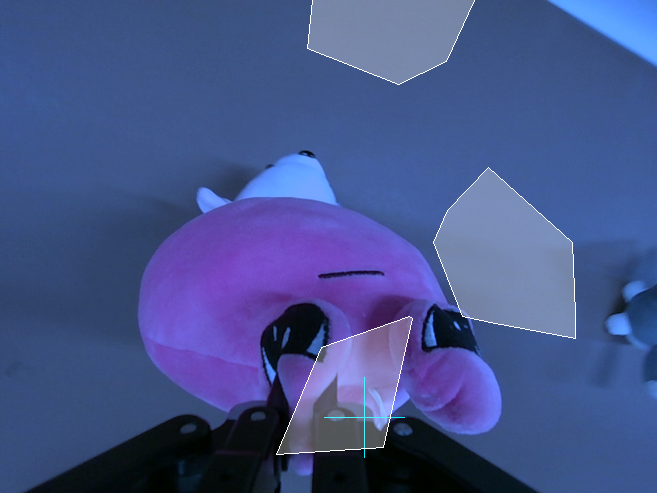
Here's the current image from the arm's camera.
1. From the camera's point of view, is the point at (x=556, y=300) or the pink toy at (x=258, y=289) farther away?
the point at (x=556, y=300)
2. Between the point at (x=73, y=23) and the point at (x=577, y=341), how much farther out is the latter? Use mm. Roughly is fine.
290 mm
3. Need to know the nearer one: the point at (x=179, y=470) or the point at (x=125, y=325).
the point at (x=179, y=470)
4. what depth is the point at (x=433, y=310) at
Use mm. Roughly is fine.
165 mm
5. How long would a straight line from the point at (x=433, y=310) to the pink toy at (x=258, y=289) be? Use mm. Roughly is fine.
76 mm
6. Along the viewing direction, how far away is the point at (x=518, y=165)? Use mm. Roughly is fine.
624 mm
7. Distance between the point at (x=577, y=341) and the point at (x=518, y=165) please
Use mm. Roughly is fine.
344 mm
